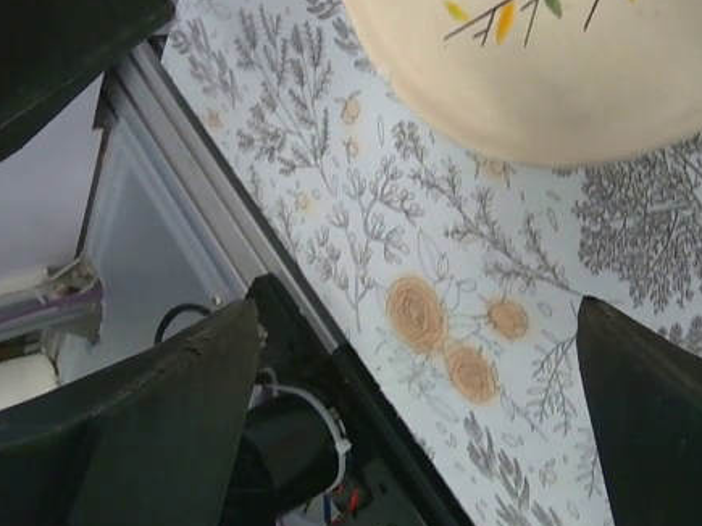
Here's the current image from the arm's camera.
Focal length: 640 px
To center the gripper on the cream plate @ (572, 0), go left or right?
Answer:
right
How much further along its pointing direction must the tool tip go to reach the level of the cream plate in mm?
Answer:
93 mm
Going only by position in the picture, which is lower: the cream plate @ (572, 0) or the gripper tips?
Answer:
the gripper tips
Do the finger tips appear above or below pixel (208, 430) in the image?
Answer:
above
